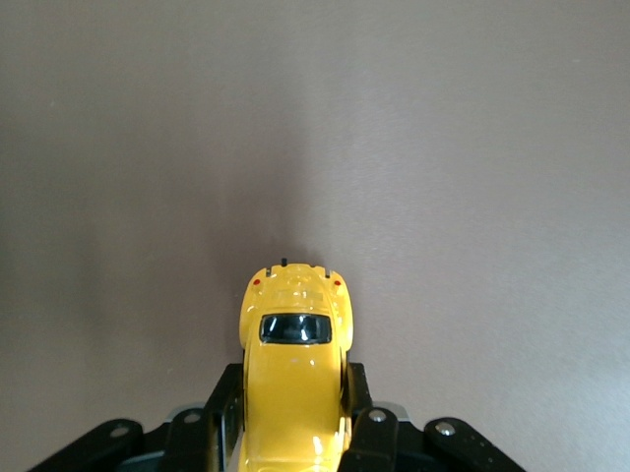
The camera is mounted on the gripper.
How far is pixel x=464, y=354 from me, looking through this camera?
Answer:
20.0 cm
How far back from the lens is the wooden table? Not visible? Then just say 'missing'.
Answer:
missing
Estimate depth: the car. Not visible? Then just say 'missing'.
Answer:
13.1 cm
Distance of pixel x=28, y=94 from the lens?
Answer:
17.0 cm
